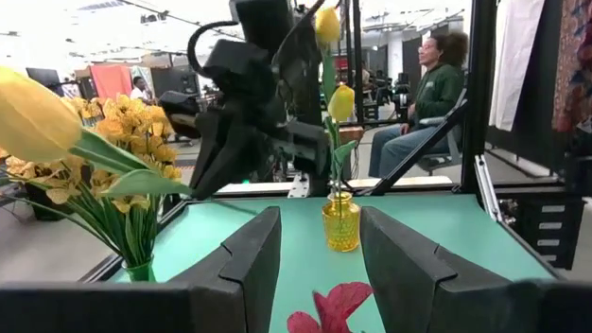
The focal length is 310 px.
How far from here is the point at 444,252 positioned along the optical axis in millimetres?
70

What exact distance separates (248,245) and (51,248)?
3.32 meters

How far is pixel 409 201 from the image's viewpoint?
746mm

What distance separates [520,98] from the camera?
3.15 meters

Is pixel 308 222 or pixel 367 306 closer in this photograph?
pixel 367 306

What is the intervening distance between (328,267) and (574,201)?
0.61 m

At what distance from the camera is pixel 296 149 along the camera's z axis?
0.29 metres

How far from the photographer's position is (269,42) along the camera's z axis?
308mm

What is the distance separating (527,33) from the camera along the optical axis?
2940 mm

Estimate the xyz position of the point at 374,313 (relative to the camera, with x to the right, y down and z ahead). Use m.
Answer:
(0.109, 0.205, 0.423)

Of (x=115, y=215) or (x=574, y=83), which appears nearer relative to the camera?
(x=115, y=215)

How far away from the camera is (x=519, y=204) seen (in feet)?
2.37

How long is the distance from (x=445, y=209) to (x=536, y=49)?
10.544 feet

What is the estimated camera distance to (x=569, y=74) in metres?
2.55

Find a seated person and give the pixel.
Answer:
(431, 81)

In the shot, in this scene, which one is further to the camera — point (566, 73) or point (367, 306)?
point (566, 73)

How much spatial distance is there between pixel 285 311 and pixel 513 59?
3.68 m

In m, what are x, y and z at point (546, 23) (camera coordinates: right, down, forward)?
(2.312, -1.324, 2.815)
